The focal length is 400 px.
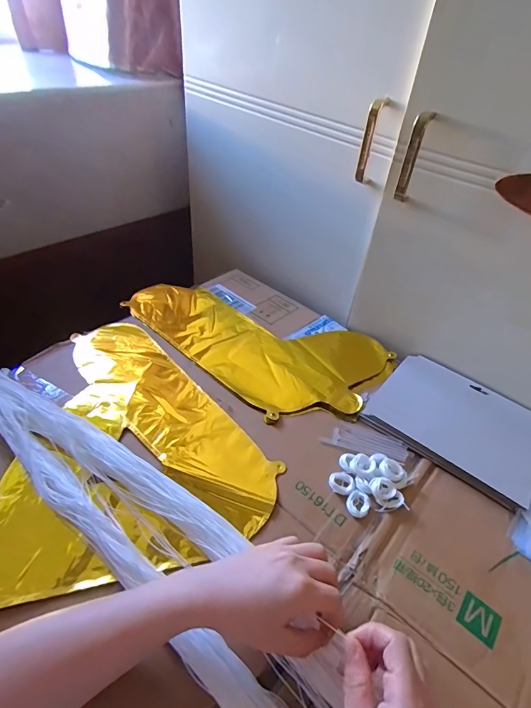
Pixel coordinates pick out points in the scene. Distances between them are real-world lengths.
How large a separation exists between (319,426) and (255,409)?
0.281 ft

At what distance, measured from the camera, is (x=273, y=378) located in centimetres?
56.4

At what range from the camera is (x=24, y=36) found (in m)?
1.208

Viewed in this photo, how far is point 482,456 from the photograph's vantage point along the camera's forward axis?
0.490 m

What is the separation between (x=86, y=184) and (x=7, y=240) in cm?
23.3

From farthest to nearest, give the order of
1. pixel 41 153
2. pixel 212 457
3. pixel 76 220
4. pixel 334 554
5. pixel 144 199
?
pixel 144 199 > pixel 76 220 > pixel 41 153 > pixel 212 457 > pixel 334 554

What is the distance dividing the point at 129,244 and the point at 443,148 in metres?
0.805

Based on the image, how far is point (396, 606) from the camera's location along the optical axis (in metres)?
0.364

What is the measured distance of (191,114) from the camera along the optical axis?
836 millimetres

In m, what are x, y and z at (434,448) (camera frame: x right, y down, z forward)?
(0.213, 0.119, 0.499)

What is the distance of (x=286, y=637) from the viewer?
29.6 cm

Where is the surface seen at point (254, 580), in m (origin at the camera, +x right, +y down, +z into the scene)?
(-0.008, 0.174, 0.305)

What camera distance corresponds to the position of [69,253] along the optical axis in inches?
35.18

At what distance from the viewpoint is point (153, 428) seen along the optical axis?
0.487 meters

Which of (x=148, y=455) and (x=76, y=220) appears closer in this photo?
(x=148, y=455)

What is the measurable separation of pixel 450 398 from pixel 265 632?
0.398m

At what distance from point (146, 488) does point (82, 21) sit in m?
1.210

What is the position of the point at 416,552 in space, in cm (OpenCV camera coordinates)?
(15.4, 20.2, 40.3)

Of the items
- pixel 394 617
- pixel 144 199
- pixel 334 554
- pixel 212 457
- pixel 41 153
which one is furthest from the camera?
pixel 144 199

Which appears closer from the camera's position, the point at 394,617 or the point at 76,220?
the point at 394,617

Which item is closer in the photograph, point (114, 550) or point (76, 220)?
point (114, 550)

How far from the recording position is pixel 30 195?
0.869m

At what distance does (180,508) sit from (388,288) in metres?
0.438
